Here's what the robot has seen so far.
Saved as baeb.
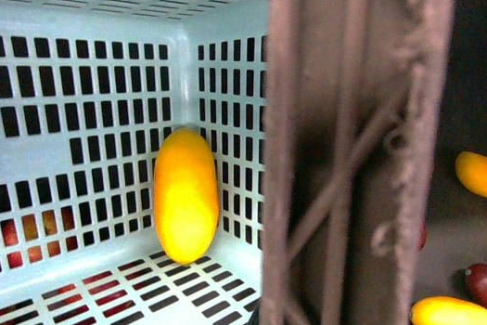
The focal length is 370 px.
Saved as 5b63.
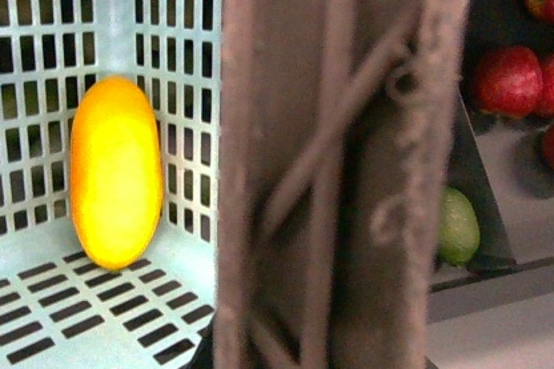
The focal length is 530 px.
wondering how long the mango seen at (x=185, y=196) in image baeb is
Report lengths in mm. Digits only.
114
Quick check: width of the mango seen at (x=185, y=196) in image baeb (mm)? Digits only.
53
